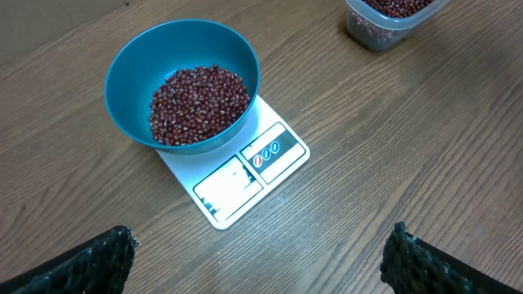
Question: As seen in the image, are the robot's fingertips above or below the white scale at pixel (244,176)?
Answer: below

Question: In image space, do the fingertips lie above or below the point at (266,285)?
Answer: above

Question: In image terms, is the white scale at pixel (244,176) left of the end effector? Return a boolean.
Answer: true

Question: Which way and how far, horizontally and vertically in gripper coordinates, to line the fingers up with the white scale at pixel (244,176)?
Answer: left 0.022 m / down 0.104 m

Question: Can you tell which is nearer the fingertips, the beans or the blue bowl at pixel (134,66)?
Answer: the beans

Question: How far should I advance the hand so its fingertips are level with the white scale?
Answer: 0.207 m

